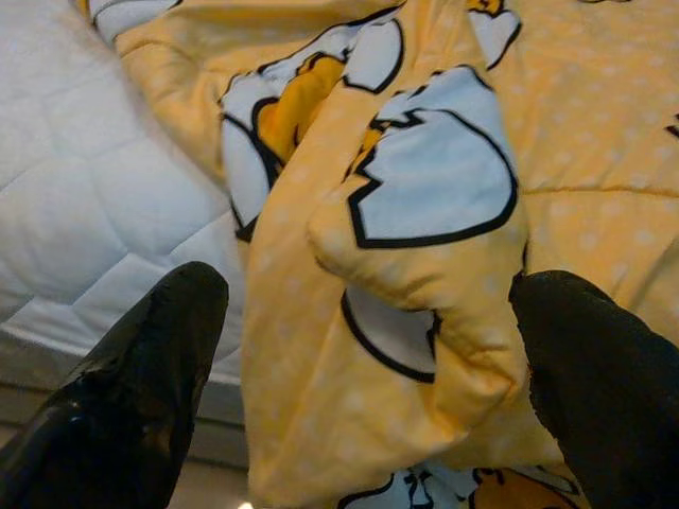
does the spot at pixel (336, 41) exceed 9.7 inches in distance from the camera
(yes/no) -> Yes
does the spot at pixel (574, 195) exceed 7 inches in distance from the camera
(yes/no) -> Yes
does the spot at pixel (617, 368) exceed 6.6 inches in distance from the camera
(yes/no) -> No
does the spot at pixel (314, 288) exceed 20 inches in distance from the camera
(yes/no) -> No
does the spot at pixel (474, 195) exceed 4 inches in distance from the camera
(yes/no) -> Yes
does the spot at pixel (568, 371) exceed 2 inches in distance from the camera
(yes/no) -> Yes
